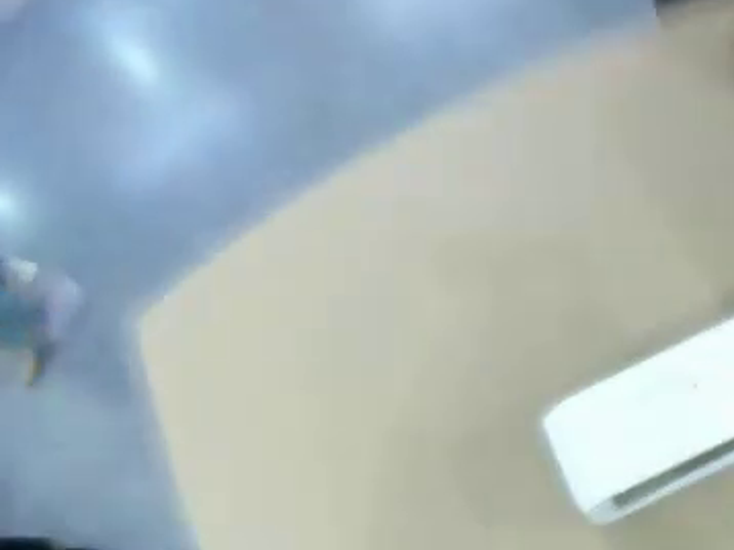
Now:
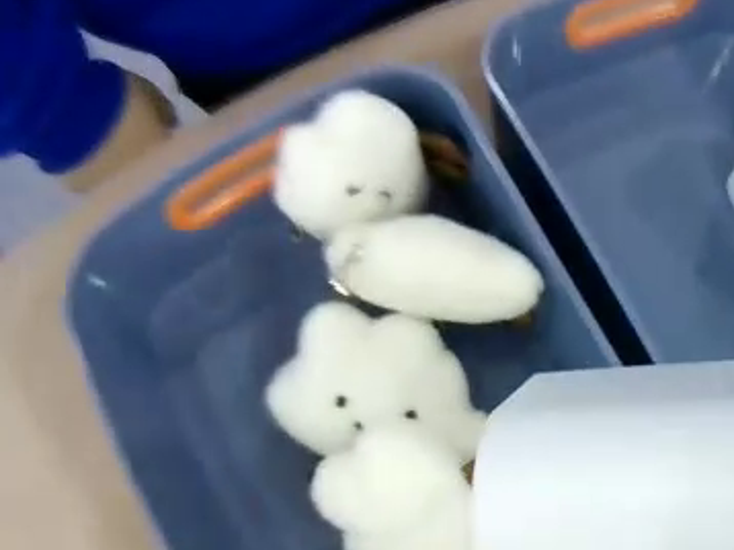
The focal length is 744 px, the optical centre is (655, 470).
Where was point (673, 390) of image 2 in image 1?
moved
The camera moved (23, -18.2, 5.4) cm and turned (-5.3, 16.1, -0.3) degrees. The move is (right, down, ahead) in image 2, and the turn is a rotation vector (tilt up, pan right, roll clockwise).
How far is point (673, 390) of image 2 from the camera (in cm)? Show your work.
In image 1: it moved, so can't triangulate
Depth by eye ≈ 10.4 cm
